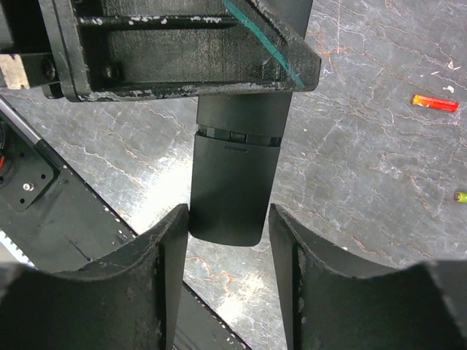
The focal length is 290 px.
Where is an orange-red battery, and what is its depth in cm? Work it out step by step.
Position in the image: (419, 100)
Opposite edges: (411, 99), (457, 107)
Size in pixels = sqrt((457 - 411)^2 + (107 - 99)^2) = 47 px
Physical size: about 4.5 cm
Depth = focal length * physical size / size in pixels = 290 * 4.5 / 47 = 27.8 cm
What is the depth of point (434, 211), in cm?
29.5
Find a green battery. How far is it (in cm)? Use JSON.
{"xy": [460, 197], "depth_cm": 28.4}
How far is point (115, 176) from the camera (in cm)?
33.9
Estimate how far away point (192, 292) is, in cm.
32.3
